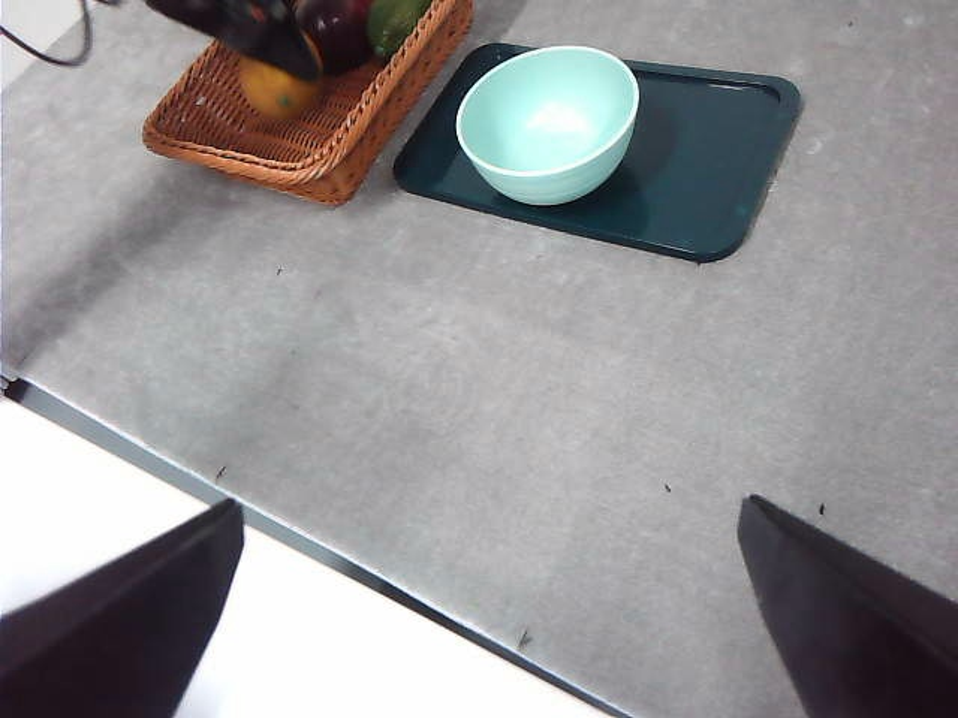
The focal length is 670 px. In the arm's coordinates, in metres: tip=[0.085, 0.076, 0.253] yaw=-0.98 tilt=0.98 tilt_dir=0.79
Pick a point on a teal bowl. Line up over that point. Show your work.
Teal bowl: at (547, 120)
Going straight down, the gripper lands at: (632, 692)
Gap right in the picture ≈ -0.019 m
Gap up in the picture ≈ 0.374 m
Picture right, in the arm's axes = (cos(yaw), sin(yaw)) = (cos(-0.98), sin(-0.98)) = (0.557, -0.830)
Picture up, in the arm's axes = (-sin(yaw), cos(yaw)) = (0.830, 0.557)
Move = gap right · picture right + gap up · picture up = -0.019 · (0.557, -0.830) + 0.374 · (0.830, 0.557) = (0.300, 0.224) m
New position = tip + move = (0.085, 0.076) + (0.300, 0.224) = (0.385, 0.300) m
Distance to move = √(0.300² + 0.224²) = 0.374 m
Lined up already (within 0.02 m)? 0.374 ≥ 0.02, so no
